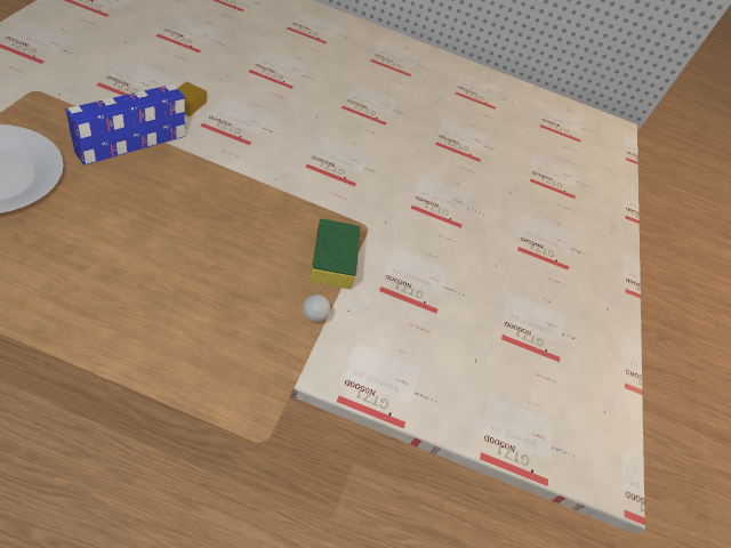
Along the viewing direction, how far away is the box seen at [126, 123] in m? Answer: 0.929 m.
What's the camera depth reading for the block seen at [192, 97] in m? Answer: 1.062 m.
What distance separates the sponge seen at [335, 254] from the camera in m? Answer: 0.887 m.
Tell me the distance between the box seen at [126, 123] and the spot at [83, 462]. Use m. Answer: 0.763 m.
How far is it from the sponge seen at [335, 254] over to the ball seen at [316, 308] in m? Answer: 0.106 m.
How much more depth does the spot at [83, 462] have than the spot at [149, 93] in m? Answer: 0.308 m.
